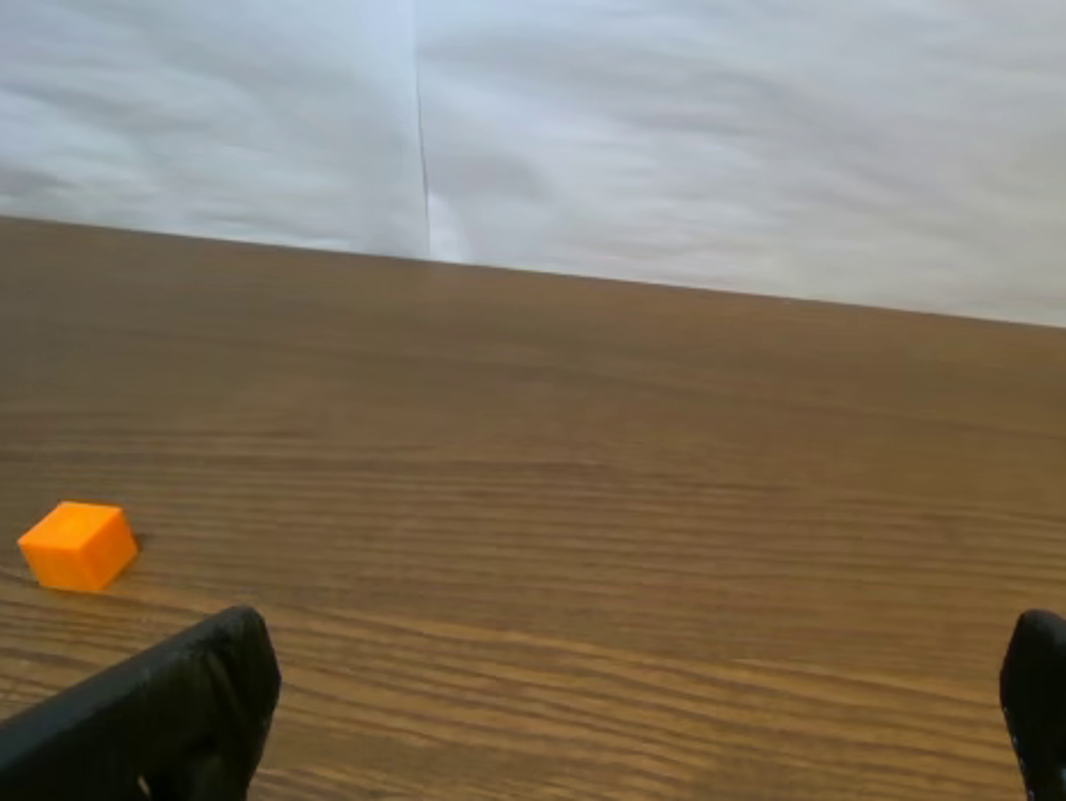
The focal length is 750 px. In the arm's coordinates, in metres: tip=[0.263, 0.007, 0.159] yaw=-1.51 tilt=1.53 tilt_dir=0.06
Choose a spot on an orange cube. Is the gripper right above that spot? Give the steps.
Orange cube: pixel (81, 550)
Spot straight below the gripper: below the image
Gap right in the image ~ -0.223 m
Gap up in the image ~ 0.160 m
Image right, in the arm's axes = (cos(yaw), sin(yaw)) = (cos(-1.51), sin(-1.51)) = (0.061, -0.998)
Image up, in the arm's axes = (-sin(yaw), cos(yaw)) = (0.998, 0.061)
Move = gap right * image right + gap up * image up = -0.223 * (0.061, -0.998) + 0.160 * (0.998, 0.061) = (0.146, 0.232) m
Goal = tip + move = (0.263, 0.007) + (0.146, 0.232) = (0.409, 0.239) m
Length of the move = sqrt(0.146**2 + 0.232**2) = 0.274 m
Lined up (within 0.02 m)? 0.274 >= 0.02, so no
